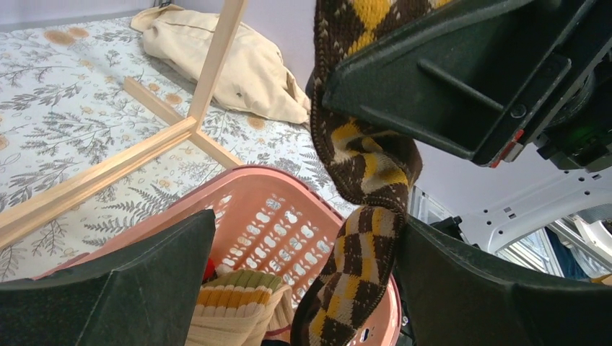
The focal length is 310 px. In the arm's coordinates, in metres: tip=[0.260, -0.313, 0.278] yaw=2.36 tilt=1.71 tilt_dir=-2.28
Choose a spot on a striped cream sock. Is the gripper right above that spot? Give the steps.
Striped cream sock: pixel (231, 303)
Going straight down, the gripper lands at: (303, 215)
Offset right in the picture ≈ 0.011 m, ignoring height (the point only appears left of the landing spot because of the viewpoint)
Offset up in the picture ≈ 0.023 m, ignoring height (the point only appears below the landing spot because of the viewpoint)
Picture right, in the arm's axes = (cos(yaw), sin(yaw)) = (cos(2.36), sin(2.36)) = (-0.710, 0.704)
Picture up, in the arm's axes = (-sin(yaw), cos(yaw)) = (-0.704, -0.710)
Move = offset right × picture right + offset up × picture up = 0.011 × (-0.710, 0.704) + 0.023 × (-0.704, -0.710) = (-0.024, -0.009) m
Goal = tip + move = (0.260, -0.313) + (-0.024, -0.009) = (0.236, -0.322) m
Length of the move = √((-0.024)² + (-0.009)²) = 0.026 m
Lined up (within 0.02 m)? 0.026 ≥ 0.02, so no
